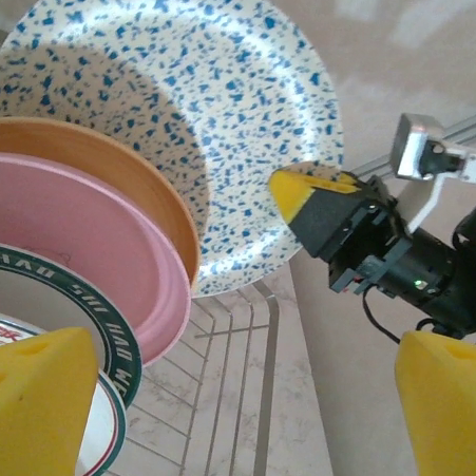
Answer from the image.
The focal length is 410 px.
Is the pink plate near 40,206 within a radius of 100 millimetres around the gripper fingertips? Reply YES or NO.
NO

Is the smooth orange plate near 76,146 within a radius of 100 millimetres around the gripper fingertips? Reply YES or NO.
NO

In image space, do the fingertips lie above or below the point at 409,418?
above

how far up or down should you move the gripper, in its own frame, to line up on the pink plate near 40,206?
36 millimetres down

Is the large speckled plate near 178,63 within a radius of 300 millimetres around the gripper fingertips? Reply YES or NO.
YES

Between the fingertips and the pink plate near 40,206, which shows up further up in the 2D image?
the pink plate near 40,206

